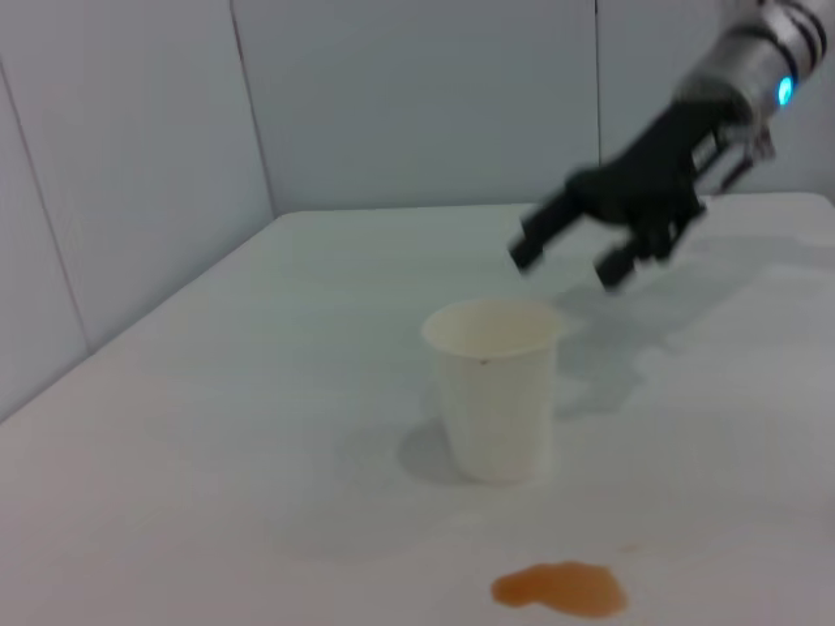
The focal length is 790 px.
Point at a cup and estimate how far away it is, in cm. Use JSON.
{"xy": [491, 444], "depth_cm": 40.0}
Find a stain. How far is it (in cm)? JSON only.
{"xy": [572, 587], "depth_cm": 34.2}
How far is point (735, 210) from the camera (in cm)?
79.2
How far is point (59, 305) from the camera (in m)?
0.59
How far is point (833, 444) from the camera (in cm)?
42.0
